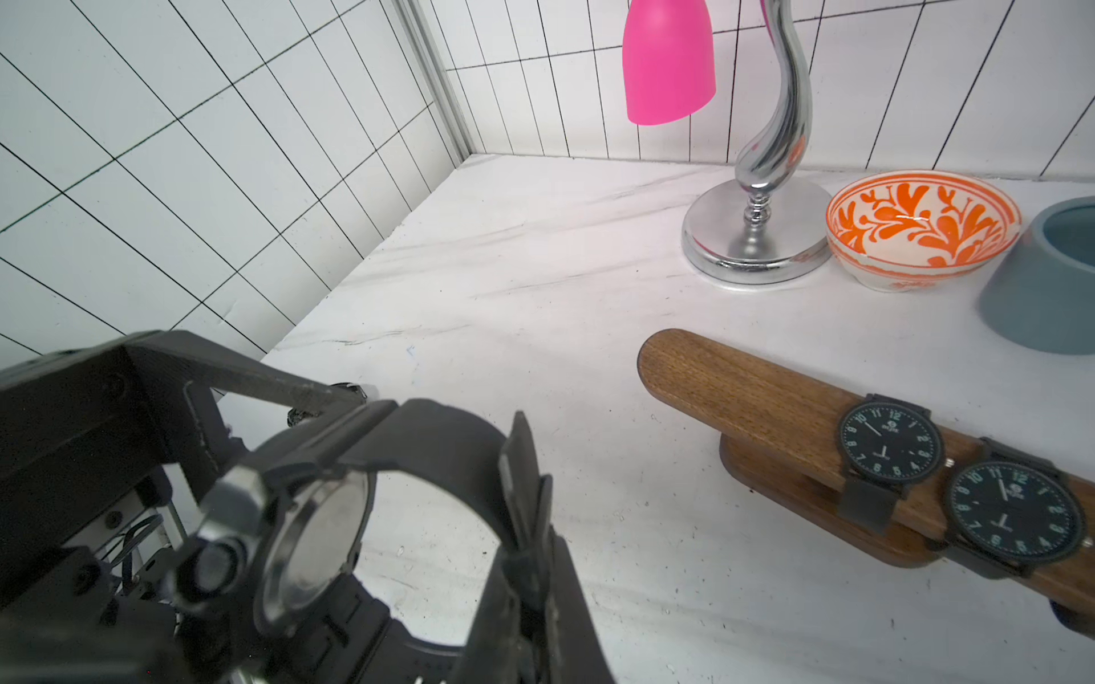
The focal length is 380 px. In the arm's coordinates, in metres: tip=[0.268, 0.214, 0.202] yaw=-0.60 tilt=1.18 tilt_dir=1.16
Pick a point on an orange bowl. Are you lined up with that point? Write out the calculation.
Orange bowl: pixel (920, 226)
Where the gripper would land if lowered vertically: (534, 560)
Offset right in the picture ≈ 0.252 m
Offset up in the picture ≈ 0.248 m
Picture right, in the arm's axes = (cos(yaw), sin(yaw)) = (cos(-0.60), sin(-0.60)) = (0.825, -0.565)
Picture up, in the arm's axes = (-sin(yaw), cos(yaw)) = (0.565, 0.825)
Move = offset right × picture right + offset up × picture up = 0.252 × (0.825, -0.565) + 0.248 × (0.565, 0.825) = (0.348, 0.062) m
Goal = tip + move = (0.268, 0.214) + (0.348, 0.062) = (0.616, 0.276) m
Distance to move = √(0.348² + 0.062²) = 0.353 m
Lined up (within 0.02 m)? 0.353 ≥ 0.02, so no
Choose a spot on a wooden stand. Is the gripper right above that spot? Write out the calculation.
Wooden stand: pixel (740, 385)
Where the gripper would land if lowered vertically: (534, 560)
Offset right in the picture ≈ 0.076 m
Offset up in the picture ≈ 0.108 m
Picture right, in the arm's axes = (cos(yaw), sin(yaw)) = (cos(-0.60), sin(-0.60)) = (0.825, -0.565)
Picture up, in the arm's axes = (-sin(yaw), cos(yaw)) = (0.565, 0.825)
Move = offset right × picture right + offset up × picture up = 0.076 × (0.825, -0.565) + 0.108 × (0.565, 0.825) = (0.124, 0.046) m
Goal = tip + move = (0.268, 0.214) + (0.124, 0.046) = (0.392, 0.260) m
Distance to move = √(0.124² + 0.046²) = 0.132 m
Lined up (within 0.02 m)? 0.132 ≥ 0.02, so no
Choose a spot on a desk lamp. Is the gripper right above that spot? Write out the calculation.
Desk lamp: pixel (758, 236)
Where the gripper would land if lowered vertically: (534, 560)
Offset right in the picture ≈ 0.136 m
Offset up in the picture ≈ 0.262 m
Picture right, in the arm's axes = (cos(yaw), sin(yaw)) = (cos(-0.60), sin(-0.60)) = (0.825, -0.565)
Picture up, in the arm's axes = (-sin(yaw), cos(yaw)) = (0.565, 0.825)
Move = offset right × picture right + offset up × picture up = 0.136 × (0.825, -0.565) + 0.262 × (0.565, 0.825) = (0.260, 0.139) m
Goal = tip + move = (0.268, 0.214) + (0.260, 0.139) = (0.528, 0.353) m
Distance to move = √(0.260² + 0.139²) = 0.295 m
Lined up (within 0.02 m)? 0.295 ≥ 0.02, so no
